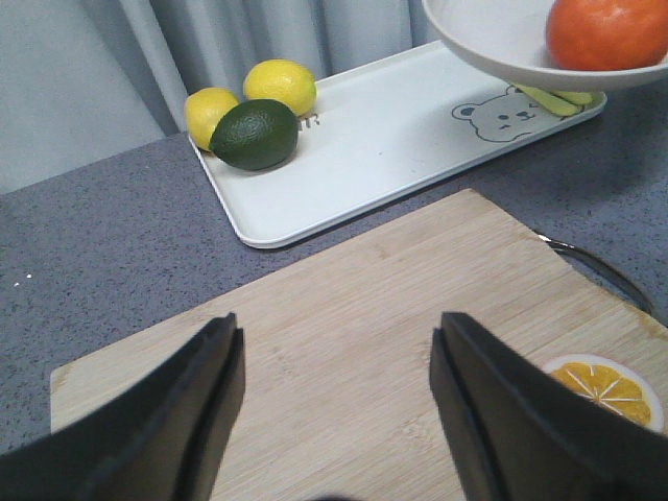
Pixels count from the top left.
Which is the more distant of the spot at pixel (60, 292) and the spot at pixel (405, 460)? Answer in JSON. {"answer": "spot at pixel (60, 292)"}
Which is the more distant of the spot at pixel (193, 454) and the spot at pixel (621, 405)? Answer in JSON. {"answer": "spot at pixel (621, 405)"}
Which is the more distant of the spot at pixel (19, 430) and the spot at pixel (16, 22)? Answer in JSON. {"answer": "spot at pixel (16, 22)"}
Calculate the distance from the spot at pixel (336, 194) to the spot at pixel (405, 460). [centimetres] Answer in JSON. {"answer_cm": 24.9}
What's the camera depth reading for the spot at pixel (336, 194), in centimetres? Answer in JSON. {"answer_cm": 45.2}
